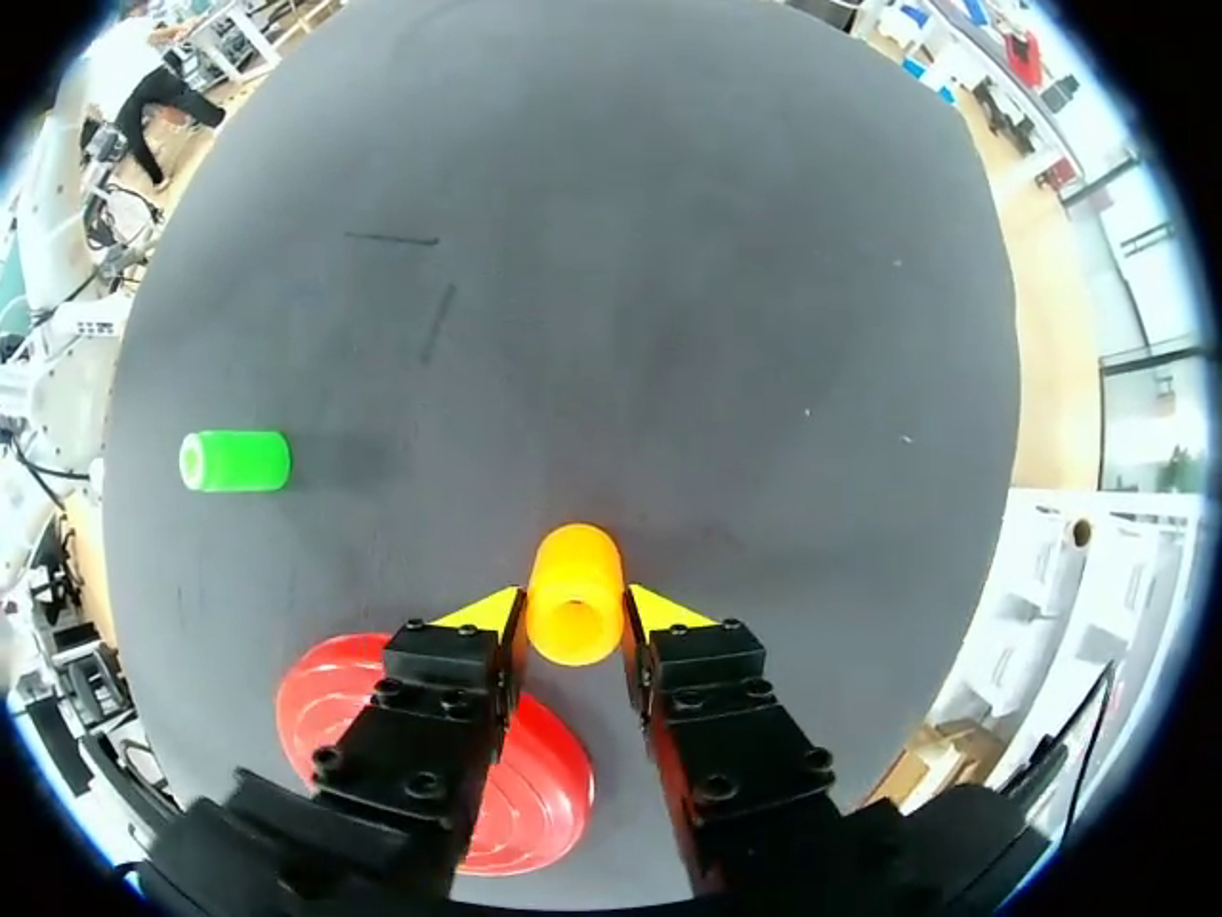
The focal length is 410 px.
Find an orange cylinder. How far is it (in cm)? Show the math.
Pixel: (575, 593)
Edge pixels: (528, 592), (622, 597)
Size in the image = √((622 - 528)² + (597 - 592)²) = 94 px
Actual size ≈ 2.8 cm
Depth = focal length · actual size / size in the image = 410 · 2.8 / 94 = 12.2 cm
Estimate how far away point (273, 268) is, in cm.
15.6
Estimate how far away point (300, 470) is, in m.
0.153
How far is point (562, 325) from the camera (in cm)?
15.0
